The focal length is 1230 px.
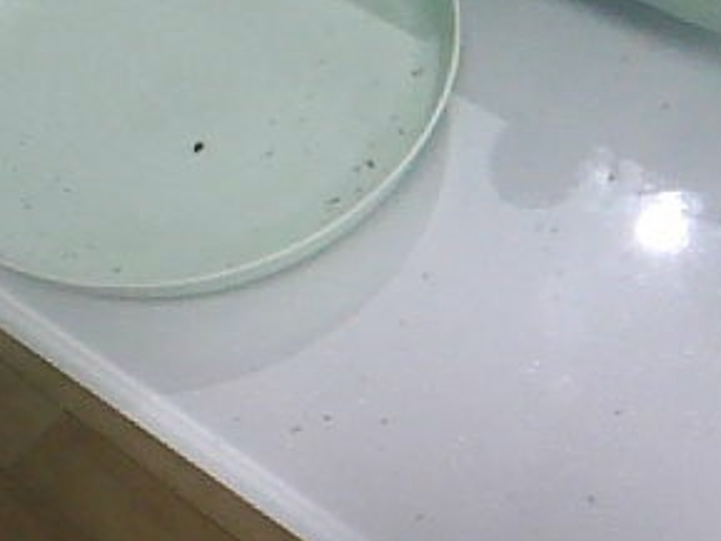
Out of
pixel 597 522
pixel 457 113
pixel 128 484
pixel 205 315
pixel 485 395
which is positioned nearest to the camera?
pixel 597 522

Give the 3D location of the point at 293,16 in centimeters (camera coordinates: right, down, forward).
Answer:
(-2.2, -8.5, 42.2)

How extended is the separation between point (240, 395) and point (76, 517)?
910mm

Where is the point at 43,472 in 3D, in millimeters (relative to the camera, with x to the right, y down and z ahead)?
(-315, 202, 1240)

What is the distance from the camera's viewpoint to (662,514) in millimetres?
320

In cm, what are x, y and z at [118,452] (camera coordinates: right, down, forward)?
(-24.2, 18.3, 123.9)

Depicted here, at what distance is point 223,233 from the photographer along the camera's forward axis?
37.8 centimetres

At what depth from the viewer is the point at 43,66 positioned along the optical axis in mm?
424

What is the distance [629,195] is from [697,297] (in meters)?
0.04

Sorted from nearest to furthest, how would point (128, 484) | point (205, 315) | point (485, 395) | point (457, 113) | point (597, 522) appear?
point (597, 522) < point (485, 395) < point (205, 315) < point (457, 113) < point (128, 484)

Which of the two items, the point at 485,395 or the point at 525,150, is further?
the point at 525,150

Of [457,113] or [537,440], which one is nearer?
[537,440]

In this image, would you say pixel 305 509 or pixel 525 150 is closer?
pixel 305 509

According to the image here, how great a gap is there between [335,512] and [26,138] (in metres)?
0.17

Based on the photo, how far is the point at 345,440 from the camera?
342 mm

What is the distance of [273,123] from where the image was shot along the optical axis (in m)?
0.40

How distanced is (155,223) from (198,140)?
0.03 metres

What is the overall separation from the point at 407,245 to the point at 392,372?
43 mm

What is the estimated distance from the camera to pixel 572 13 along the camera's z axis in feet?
1.36

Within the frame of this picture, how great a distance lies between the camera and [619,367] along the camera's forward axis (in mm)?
345

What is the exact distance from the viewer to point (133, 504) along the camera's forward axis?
3.954 ft

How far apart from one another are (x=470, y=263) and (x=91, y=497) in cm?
92.7

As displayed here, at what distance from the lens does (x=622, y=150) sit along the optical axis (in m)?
0.38
